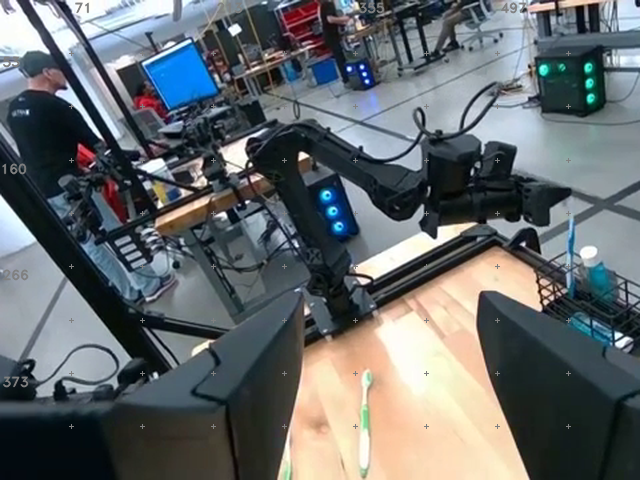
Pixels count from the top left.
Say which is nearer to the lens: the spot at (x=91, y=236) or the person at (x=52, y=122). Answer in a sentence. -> In this photo, of the spot at (x=91, y=236) and the person at (x=52, y=122), the one closer to the camera is the spot at (x=91, y=236).
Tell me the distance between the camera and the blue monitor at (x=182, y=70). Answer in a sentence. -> The estimated depth of the blue monitor at (x=182, y=70) from the camera is 3.19 m.
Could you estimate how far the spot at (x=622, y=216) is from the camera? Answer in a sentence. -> The distance between the lens and the spot at (x=622, y=216) is 2.13 m.
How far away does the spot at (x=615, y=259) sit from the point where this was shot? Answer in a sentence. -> The camera sees the spot at (x=615, y=259) at a depth of 1.90 m.
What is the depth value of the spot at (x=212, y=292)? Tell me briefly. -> The depth at the spot at (x=212, y=292) is 3.00 m.
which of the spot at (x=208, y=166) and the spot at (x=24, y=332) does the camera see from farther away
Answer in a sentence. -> Comparing the spot at (x=208, y=166) with the spot at (x=24, y=332), the object at greater depth is the spot at (x=24, y=332).
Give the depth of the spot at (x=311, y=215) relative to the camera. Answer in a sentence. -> Looking through the camera, the spot at (x=311, y=215) is about 0.79 m away.
